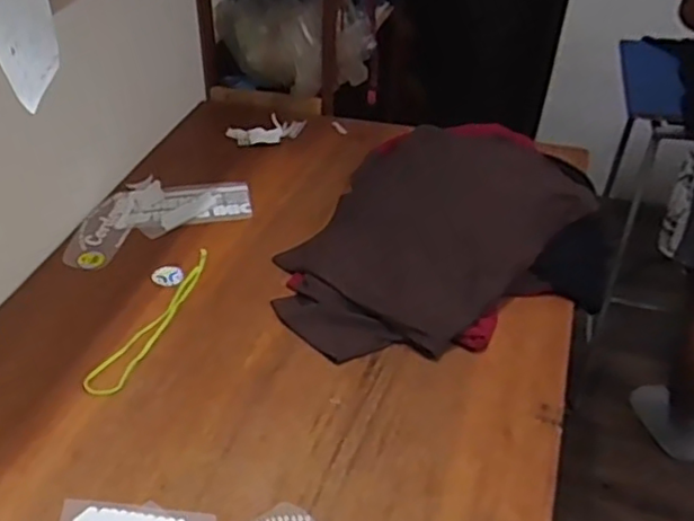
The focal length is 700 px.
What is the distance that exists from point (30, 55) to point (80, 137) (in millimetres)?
703

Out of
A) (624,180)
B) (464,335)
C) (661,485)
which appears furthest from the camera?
(624,180)

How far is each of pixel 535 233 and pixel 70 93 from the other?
0.88m

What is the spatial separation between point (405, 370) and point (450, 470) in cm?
17.4

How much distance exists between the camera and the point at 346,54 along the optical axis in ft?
5.44

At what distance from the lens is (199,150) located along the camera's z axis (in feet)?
5.18

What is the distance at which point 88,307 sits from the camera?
1175 millimetres

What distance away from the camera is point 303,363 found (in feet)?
3.59

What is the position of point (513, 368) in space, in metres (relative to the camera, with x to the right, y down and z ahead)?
(0.231, 0.157, 1.098)

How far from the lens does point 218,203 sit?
1.41 meters

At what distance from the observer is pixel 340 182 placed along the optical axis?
59.08 inches

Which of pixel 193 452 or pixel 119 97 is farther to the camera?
pixel 119 97

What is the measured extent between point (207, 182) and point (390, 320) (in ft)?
1.83

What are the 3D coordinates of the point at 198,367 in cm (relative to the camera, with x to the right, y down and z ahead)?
(-22.9, 16.5, 106.9)

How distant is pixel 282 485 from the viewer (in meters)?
0.91

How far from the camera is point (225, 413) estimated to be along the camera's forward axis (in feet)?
3.30

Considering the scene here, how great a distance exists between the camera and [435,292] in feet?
3.81

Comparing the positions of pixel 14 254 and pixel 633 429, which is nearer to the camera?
pixel 14 254

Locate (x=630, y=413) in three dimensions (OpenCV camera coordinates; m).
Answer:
(0.729, 0.409, 2.079)

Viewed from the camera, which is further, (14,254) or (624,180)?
(624,180)

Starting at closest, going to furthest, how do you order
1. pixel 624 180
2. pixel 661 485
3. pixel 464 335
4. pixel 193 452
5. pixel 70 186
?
pixel 193 452, pixel 464 335, pixel 70 186, pixel 661 485, pixel 624 180

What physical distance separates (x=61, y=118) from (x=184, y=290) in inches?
16.82

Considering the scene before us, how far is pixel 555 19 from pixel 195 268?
1.78 m
